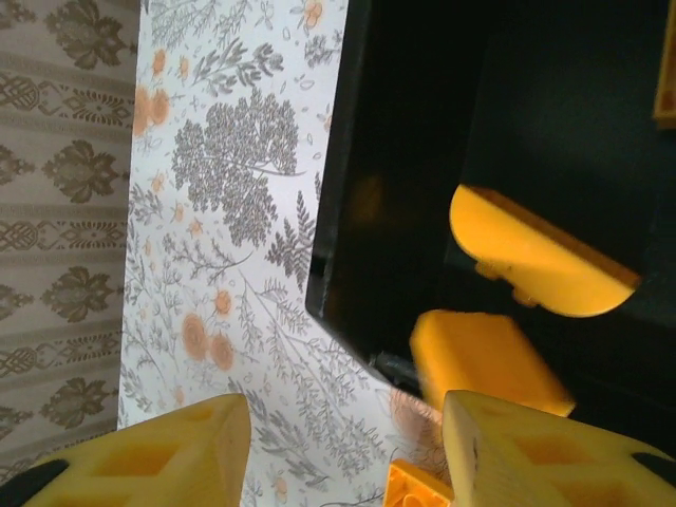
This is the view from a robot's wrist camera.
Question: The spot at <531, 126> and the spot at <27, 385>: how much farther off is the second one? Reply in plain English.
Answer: About 29.9 centimeters further away.

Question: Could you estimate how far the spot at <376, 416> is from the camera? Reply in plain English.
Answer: Roughly 22.4 centimeters from the viewpoint.

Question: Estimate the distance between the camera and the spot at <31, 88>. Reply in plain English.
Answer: About 39.9 centimeters.

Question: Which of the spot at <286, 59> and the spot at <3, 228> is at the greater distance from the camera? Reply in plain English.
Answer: I think the spot at <3, 228>.

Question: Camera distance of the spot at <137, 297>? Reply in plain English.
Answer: Estimated at 41.5 centimeters.

